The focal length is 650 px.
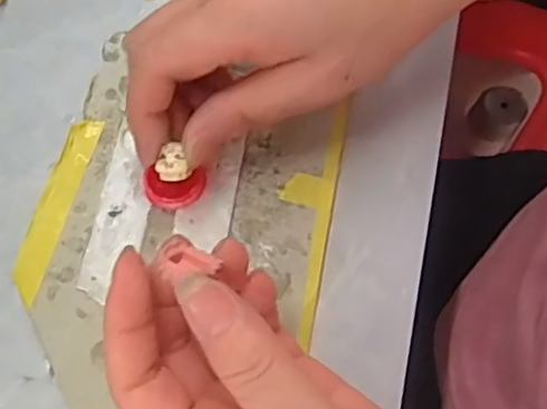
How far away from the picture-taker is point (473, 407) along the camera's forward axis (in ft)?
1.295

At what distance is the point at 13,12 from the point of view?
0.327 meters

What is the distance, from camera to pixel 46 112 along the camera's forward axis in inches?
11.98

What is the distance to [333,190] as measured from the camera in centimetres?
29.1

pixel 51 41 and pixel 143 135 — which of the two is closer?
pixel 143 135

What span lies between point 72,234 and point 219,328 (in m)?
0.112

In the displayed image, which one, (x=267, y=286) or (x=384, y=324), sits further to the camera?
(x=384, y=324)

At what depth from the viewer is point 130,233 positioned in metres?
0.281

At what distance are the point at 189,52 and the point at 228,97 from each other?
27mm

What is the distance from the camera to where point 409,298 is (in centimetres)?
28.4

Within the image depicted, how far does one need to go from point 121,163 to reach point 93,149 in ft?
0.054

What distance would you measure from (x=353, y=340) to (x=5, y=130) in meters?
0.186

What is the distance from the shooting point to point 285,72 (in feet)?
0.827

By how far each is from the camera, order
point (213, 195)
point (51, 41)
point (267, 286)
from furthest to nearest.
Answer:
point (51, 41), point (213, 195), point (267, 286)

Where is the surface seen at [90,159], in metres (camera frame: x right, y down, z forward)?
(-0.086, -0.021, 0.295)

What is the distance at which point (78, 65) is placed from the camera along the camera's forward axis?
1.033ft

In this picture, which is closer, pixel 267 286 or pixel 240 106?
pixel 267 286

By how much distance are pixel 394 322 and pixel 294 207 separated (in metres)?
0.062

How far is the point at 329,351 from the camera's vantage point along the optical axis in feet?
0.880

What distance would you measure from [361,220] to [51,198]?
138 mm

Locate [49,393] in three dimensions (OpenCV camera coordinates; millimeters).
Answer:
(-90, 77, 255)

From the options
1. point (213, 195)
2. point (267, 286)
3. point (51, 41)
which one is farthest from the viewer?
point (51, 41)

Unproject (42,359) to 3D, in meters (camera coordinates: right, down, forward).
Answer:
(-0.095, 0.064, 0.261)
